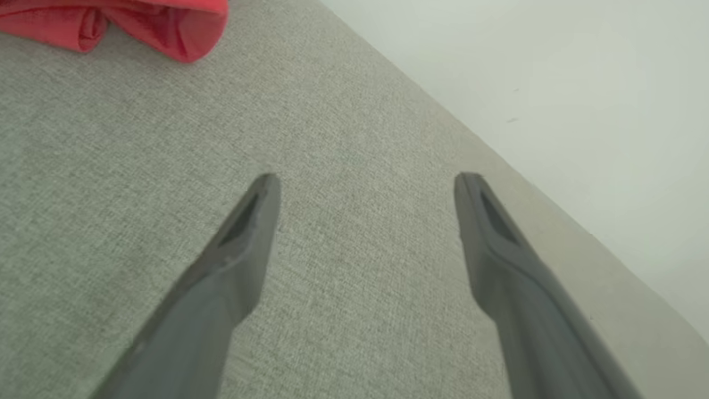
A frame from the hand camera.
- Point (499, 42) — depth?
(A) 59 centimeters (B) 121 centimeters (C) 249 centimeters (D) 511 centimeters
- (A)
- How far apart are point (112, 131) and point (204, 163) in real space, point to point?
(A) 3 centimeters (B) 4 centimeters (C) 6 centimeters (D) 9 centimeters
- (B)
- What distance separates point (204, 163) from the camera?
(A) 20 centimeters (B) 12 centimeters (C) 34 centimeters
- (A)
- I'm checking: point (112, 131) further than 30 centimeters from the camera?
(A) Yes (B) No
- (B)
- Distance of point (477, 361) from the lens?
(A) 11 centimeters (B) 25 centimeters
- (B)
